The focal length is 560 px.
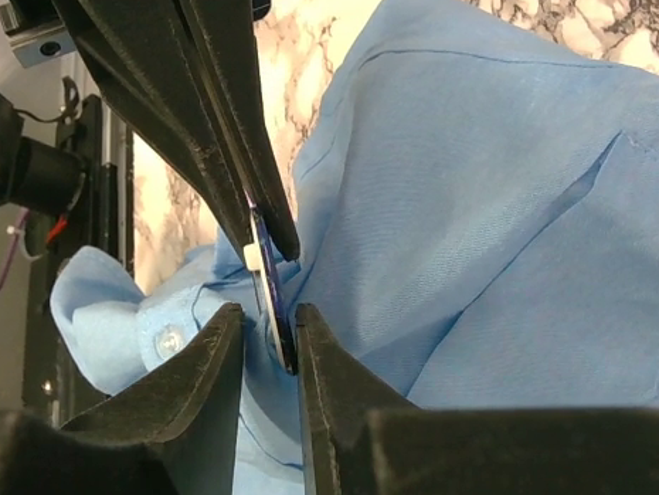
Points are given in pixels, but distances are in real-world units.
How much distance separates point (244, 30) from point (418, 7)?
0.192m

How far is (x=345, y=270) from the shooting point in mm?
183

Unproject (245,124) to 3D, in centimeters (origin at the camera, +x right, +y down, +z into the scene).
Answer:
(-2.0, -2.9, 13.1)

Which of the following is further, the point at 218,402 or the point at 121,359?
the point at 121,359

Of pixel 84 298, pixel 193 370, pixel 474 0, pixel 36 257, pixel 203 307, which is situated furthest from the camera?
pixel 36 257

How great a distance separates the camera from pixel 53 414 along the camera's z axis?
1.493 feet

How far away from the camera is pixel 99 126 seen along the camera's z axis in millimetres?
531

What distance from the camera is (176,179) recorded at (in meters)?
0.443

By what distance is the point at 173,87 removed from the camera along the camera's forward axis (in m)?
0.122

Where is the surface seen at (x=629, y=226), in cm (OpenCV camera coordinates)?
(9.6, -0.7, 18.4)

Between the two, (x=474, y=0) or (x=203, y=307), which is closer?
(x=203, y=307)

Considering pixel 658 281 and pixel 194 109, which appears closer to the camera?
pixel 194 109

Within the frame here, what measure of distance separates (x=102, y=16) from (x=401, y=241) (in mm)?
115

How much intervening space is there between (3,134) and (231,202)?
0.392m

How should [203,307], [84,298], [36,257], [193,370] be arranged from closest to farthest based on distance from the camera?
[193,370], [203,307], [84,298], [36,257]

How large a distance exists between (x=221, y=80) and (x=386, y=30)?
18.5cm

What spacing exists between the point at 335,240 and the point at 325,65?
226mm

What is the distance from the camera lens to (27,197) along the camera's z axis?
47.3 cm

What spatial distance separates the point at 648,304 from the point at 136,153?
1.375ft

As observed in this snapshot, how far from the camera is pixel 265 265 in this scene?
140 millimetres

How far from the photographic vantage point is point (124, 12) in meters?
0.112

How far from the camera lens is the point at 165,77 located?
12.0 centimetres

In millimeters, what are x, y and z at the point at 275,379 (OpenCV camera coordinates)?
(-15, 35, 149)
